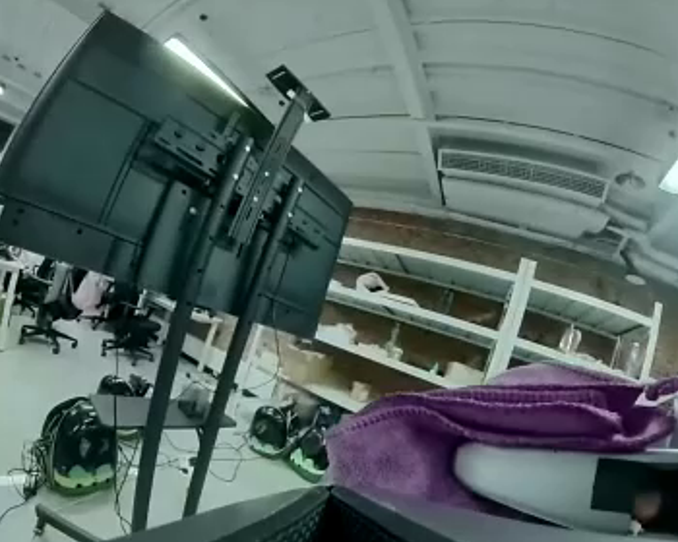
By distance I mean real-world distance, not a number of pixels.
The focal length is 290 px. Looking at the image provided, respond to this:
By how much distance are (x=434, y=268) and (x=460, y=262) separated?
0.310 metres

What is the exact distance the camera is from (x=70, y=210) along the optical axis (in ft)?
1.841

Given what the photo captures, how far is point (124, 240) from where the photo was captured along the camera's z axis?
0.667 m

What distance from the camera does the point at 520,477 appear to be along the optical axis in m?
0.091

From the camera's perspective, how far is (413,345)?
263.8 centimetres

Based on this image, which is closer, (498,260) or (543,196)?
(543,196)

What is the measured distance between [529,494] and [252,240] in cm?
96.0

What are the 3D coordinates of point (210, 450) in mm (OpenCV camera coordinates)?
(-423, 566, 773)

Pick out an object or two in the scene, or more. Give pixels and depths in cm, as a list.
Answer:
- cloth (512,428): 10.1 cm
- stand (243,312): 86.3 cm

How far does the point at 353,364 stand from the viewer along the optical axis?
262.7cm

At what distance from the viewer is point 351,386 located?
2.528m

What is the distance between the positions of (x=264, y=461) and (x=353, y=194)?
291.1 cm

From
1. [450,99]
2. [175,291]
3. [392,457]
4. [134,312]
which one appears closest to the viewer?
[392,457]

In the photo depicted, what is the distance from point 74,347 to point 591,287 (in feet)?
16.761

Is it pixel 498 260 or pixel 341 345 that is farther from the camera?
pixel 498 260

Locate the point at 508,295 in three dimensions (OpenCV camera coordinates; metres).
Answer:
(1.420, 0.149, 2.305)

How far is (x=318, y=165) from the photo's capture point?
11.415 ft

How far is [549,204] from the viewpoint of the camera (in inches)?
82.32
